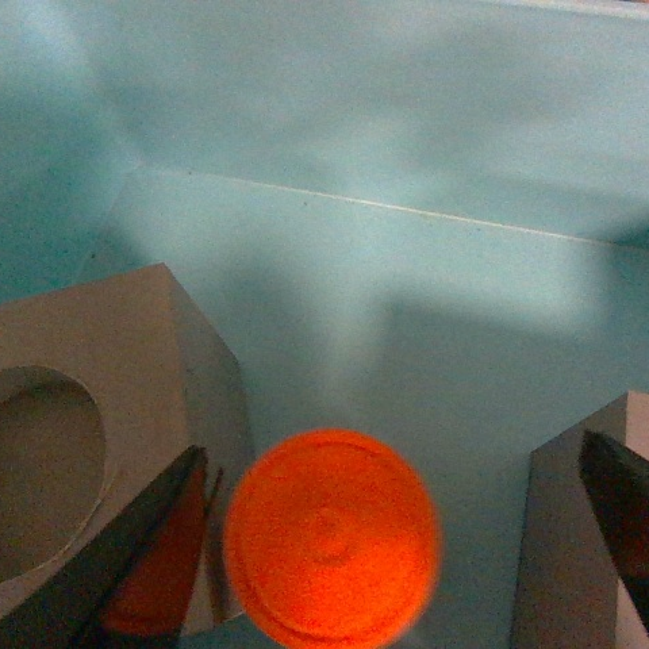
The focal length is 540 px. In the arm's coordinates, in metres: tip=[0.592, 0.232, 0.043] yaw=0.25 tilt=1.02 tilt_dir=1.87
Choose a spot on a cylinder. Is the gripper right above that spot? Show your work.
Cylinder: at (330, 532)
Where the gripper would land: (369, 472)
Offset right in the image ≈ -0.008 m
Offset up in the image ≈ -0.012 m
Image right, in the arm's axes = (cos(yaw), sin(yaw)) = (cos(0.25), sin(0.25)) = (0.969, 0.247)
Image up, in the arm's axes = (-sin(yaw), cos(yaw)) = (-0.247, 0.969)
Move = offset right · image right + offset up · image up = -0.008 · (0.969, 0.247) + (-0.012) · (-0.247, 0.969) = (-0.005, -0.014) m
Goal = tip + move = (0.592, 0.232) + (-0.005, -0.014) = (0.587, 0.218) m
Length of the move = √((-0.005)² + (-0.014)²) = 0.015 m
Lined up (within 0.02 m)? 0.015 < 0.02, so yes
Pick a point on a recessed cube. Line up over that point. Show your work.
Recessed cube: at (31, 433)
Where the gripper would land: (369, 472)
Offset right in the image ≈ -0.087 m
Offset up in the image ≈ 0.013 m
Image right, in the arm's axes = (cos(yaw), sin(yaw)) = (cos(0.25), sin(0.25)) = (0.969, 0.247)
Image up, in the arm's axes = (-sin(yaw), cos(yaw)) = (-0.247, 0.969)
Move = offset right · image right + offset up · image up = -0.087 · (0.969, 0.247) + 0.013 · (-0.247, 0.969) = (-0.088, -0.009) m
Goal = tip + move = (0.592, 0.232) + (-0.088, -0.009) = (0.504, 0.223) m
Length of the move = √((-0.088)² + (-0.009)²) = 0.088 m
Lined up before the move (within 0.02 m)? 0.088 ≥ 0.02, so no
